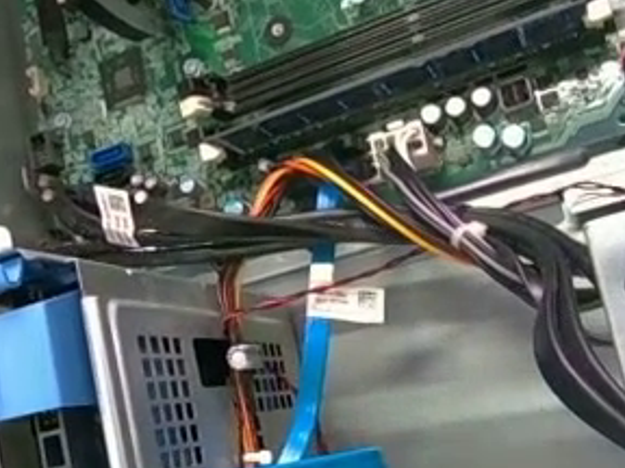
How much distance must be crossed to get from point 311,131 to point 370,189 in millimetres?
51

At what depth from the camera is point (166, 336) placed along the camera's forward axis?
0.800ft

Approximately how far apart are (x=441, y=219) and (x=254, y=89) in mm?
116

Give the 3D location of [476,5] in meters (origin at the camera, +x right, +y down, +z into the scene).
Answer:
(0.056, -0.078, 0.315)

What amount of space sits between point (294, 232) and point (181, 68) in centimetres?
12.0

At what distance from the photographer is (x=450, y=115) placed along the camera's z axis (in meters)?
0.31

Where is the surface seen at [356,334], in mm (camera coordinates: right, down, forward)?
(17, 40, 341)

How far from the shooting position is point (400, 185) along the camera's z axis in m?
0.27

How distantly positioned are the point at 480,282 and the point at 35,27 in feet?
0.75

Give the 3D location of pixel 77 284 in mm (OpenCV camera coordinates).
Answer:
(-64, 14, 230)

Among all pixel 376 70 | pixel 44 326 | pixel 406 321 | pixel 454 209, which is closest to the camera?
pixel 44 326

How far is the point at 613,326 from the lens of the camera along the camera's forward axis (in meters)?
0.15

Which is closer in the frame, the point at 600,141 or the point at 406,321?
the point at 600,141

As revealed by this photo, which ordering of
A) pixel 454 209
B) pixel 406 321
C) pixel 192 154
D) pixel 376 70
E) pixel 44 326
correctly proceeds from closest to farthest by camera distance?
pixel 44 326 < pixel 454 209 < pixel 376 70 < pixel 406 321 < pixel 192 154

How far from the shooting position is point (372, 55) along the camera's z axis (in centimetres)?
32.6

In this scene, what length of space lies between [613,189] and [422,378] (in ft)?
0.31

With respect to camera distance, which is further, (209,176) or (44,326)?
(209,176)

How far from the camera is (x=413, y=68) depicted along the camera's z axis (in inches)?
11.82

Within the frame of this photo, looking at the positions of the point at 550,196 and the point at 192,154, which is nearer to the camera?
the point at 550,196

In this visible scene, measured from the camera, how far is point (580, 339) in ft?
0.67

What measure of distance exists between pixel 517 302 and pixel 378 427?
0.232ft

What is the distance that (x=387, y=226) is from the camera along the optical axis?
273 millimetres

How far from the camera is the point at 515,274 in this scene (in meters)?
0.25
